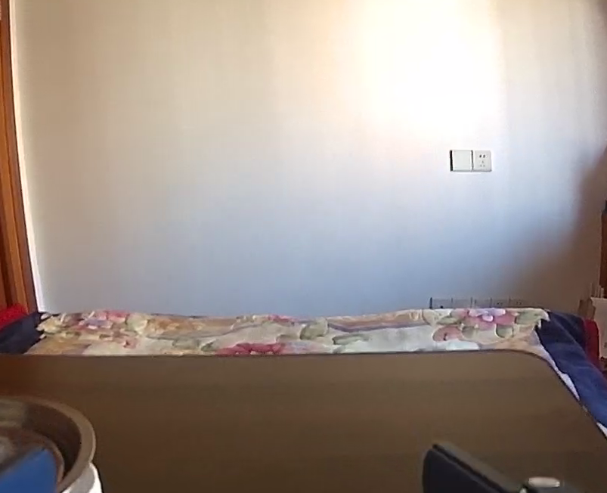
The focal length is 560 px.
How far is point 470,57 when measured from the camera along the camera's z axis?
79.15 inches

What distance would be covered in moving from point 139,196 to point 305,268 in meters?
0.736

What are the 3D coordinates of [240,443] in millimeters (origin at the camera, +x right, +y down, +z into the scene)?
(-45, 145, 394)

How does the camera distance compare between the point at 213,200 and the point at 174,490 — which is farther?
the point at 213,200

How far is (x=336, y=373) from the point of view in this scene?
518 millimetres

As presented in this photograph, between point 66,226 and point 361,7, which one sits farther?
point 66,226

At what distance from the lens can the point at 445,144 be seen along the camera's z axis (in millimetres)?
2071

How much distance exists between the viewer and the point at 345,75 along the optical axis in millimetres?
2074

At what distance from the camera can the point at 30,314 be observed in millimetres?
1398

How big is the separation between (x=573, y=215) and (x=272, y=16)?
4.578 ft

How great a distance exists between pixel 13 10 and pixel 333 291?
1908 millimetres

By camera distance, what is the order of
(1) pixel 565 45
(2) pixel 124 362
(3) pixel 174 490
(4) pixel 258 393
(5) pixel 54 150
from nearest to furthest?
(3) pixel 174 490 → (4) pixel 258 393 → (2) pixel 124 362 → (1) pixel 565 45 → (5) pixel 54 150

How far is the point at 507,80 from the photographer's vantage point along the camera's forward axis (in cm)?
200.5

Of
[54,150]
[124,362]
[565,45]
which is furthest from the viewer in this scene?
[54,150]

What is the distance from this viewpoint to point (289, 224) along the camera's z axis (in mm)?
2183

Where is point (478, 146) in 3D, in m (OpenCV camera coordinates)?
(0.672, -0.393, 2.058)

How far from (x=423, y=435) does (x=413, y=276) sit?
1789 millimetres

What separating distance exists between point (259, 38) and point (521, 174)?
1125 mm

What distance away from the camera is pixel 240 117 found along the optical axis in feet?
7.025

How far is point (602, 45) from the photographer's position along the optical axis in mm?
1922

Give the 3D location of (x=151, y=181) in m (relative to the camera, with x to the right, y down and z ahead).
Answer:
(-0.608, -0.274, 2.211)

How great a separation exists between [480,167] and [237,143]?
93.6 centimetres

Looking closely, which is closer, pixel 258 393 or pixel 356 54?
pixel 258 393
